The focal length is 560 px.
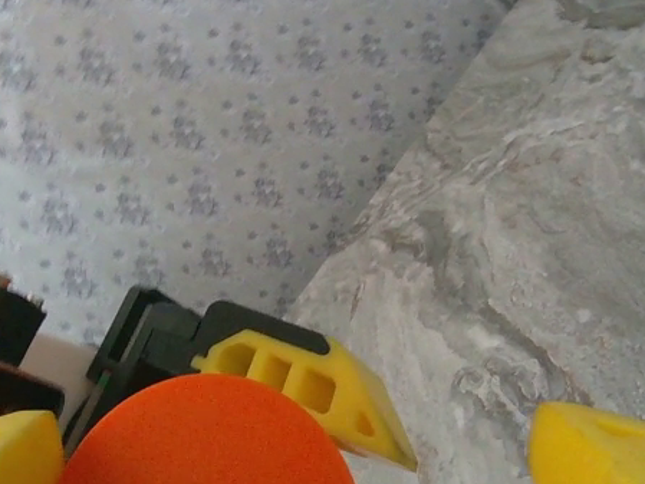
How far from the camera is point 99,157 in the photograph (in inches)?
25.86

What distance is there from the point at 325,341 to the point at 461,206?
0.44 m

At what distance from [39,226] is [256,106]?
30.3 centimetres

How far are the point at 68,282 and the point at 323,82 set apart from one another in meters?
0.41

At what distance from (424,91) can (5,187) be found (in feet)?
1.81

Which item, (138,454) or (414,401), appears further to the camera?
(414,401)

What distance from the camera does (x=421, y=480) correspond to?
424mm

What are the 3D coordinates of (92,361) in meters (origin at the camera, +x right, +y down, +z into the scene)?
(-0.074, 0.038, 0.178)

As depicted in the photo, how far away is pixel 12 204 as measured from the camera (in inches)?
25.07

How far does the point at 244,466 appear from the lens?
0.300 feet

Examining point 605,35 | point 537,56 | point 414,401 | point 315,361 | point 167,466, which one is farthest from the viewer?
point 537,56

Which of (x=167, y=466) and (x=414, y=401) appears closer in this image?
(x=167, y=466)

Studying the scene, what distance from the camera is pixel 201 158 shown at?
2.293 feet

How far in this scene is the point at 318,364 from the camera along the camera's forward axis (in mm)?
158

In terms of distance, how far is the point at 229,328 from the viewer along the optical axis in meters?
0.17

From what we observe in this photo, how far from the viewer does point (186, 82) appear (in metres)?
0.67

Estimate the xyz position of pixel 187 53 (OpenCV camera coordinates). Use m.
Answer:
(-0.162, -0.226, 0.657)

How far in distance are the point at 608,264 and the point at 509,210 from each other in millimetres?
122

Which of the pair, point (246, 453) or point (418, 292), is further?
point (418, 292)

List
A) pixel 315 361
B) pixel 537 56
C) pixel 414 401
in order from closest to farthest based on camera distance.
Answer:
pixel 315 361
pixel 414 401
pixel 537 56

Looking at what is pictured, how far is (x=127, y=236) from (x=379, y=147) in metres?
0.36

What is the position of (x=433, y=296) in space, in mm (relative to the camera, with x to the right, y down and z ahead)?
(102, 50, 529)

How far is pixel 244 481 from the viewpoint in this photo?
0.09 m
